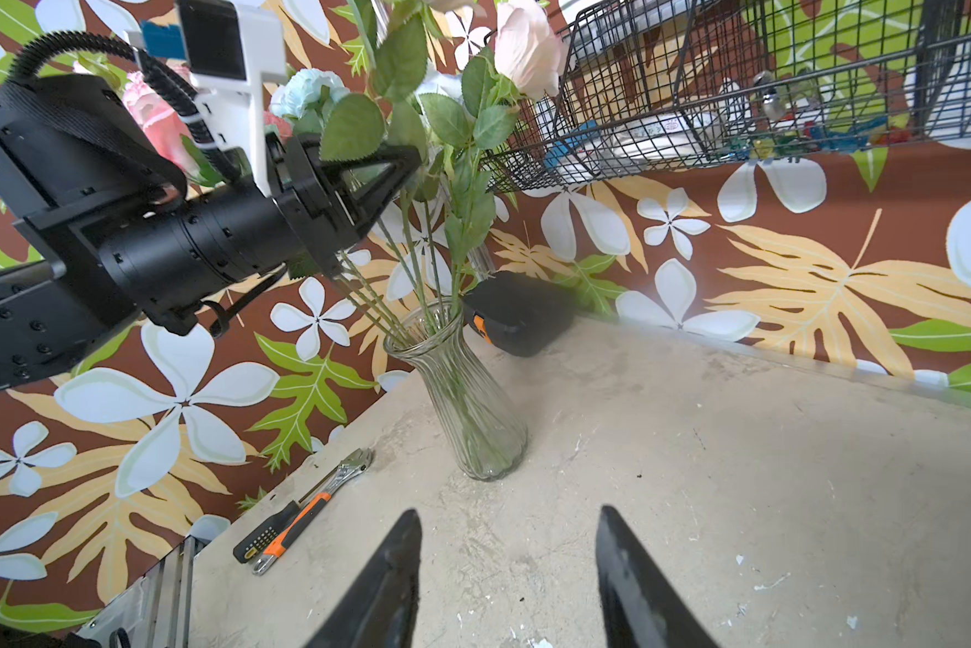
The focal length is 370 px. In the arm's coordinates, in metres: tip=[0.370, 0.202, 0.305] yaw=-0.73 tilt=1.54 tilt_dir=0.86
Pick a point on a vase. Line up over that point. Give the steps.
Vase: at (465, 398)
Spot straight below the gripper: below the picture
Gap right in the picture ≈ -0.117 m
Gap up in the picture ≈ 0.279 m
Picture right, in the arm's axes = (cos(yaw), sin(yaw)) = (cos(-0.73), sin(-0.73)) = (0.745, -0.667)
Picture up, in the arm's axes = (-sin(yaw), cos(yaw)) = (0.667, 0.745)
Move = gap right * picture right + gap up * picture up = -0.117 * (0.745, -0.667) + 0.279 * (0.667, 0.745) = (0.099, 0.286) m
Target = tip + move = (0.370, 0.202) + (0.099, 0.286) = (0.469, 0.488) m
Length of the move = sqrt(0.099^2 + 0.286^2) = 0.303 m
Lined up already (within 0.02 m)? 0.303 >= 0.02, so no
